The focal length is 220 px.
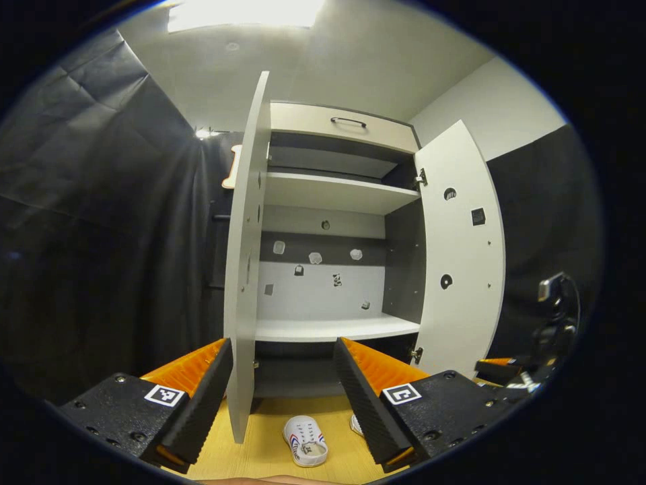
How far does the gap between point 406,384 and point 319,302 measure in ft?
2.265

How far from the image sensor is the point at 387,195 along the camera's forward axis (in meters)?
0.611

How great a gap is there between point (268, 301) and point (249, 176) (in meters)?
0.583

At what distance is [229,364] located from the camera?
11.8 centimetres

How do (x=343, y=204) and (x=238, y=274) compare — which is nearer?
(x=238, y=274)

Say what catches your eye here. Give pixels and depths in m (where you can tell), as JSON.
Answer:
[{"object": "wooden floor", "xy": [262, 455]}, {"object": "open shoe cabinet", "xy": [333, 195], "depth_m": 0.643}]

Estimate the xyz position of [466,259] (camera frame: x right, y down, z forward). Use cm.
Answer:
(31.8, 3.9, 39.1)

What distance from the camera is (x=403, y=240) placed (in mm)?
682

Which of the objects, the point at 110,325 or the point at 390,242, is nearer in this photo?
the point at 110,325

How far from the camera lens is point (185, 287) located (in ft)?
2.633

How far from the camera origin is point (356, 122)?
58.0 centimetres

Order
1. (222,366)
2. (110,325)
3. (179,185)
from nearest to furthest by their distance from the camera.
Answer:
(222,366) → (110,325) → (179,185)

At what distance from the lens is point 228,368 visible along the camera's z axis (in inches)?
4.48

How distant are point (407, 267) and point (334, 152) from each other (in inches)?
18.71

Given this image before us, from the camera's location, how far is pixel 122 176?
42.7cm

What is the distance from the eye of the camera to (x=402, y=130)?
0.615 meters

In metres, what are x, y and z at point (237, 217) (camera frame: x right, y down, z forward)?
(-0.087, -0.030, 0.205)

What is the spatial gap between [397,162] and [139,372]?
1309mm
